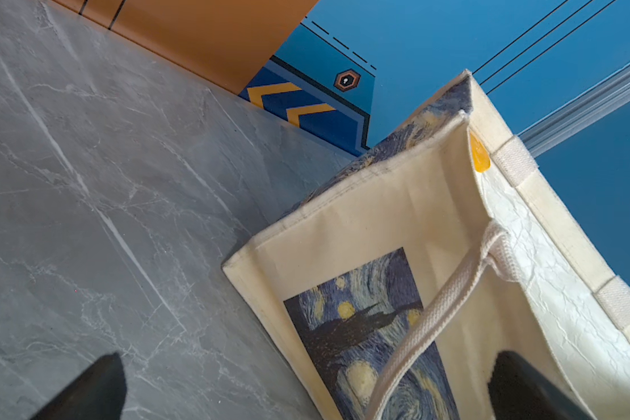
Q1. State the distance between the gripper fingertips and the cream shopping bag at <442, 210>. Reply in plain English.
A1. From the fingertips, the distance to the cream shopping bag at <442, 210> comes to 7.9 in.

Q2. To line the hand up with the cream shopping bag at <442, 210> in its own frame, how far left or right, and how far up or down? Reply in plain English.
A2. To center the cream shopping bag at <442, 210> on the tool axis, the gripper moves 3.7 in right and 2.6 in down.

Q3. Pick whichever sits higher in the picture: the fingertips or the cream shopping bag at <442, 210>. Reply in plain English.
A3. The cream shopping bag at <442, 210> is higher in the picture.

